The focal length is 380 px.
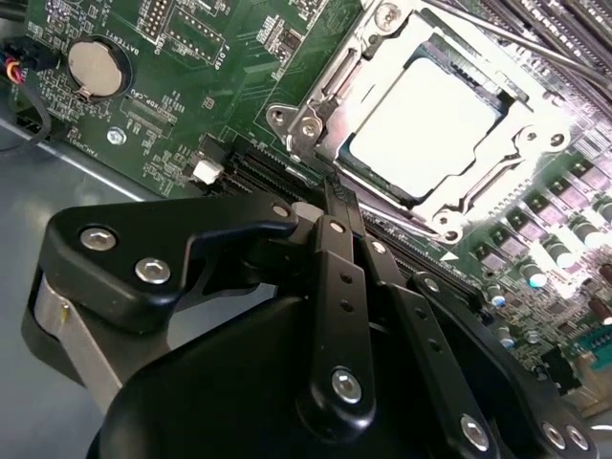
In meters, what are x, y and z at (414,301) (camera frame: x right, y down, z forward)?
(0.029, 0.020, 0.100)

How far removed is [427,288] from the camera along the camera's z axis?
11.9 centimetres

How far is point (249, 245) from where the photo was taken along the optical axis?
0.354ft

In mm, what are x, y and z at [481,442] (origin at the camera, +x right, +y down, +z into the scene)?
(31, 37, 65)

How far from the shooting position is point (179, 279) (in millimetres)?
76

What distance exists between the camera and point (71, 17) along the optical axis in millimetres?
138

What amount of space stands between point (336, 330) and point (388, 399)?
17 millimetres

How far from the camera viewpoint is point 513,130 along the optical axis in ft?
0.46

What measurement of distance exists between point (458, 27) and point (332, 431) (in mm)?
130

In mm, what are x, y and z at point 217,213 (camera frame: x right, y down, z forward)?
(-23, -3, 101)

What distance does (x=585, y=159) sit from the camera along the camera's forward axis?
0.15 m

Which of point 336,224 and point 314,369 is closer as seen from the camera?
point 314,369

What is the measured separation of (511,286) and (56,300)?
191mm

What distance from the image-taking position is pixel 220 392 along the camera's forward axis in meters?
0.06

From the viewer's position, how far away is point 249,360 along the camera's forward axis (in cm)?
7.0

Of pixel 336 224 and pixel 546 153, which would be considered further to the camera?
pixel 546 153

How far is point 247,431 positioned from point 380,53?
121 millimetres

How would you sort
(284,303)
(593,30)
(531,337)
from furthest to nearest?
(531,337) > (593,30) > (284,303)

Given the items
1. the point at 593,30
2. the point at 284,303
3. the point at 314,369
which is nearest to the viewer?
the point at 314,369

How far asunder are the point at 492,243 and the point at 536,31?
0.09 m

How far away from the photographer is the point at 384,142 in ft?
0.48

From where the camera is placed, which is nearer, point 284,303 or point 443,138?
point 284,303

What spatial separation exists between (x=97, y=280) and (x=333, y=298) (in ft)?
0.16
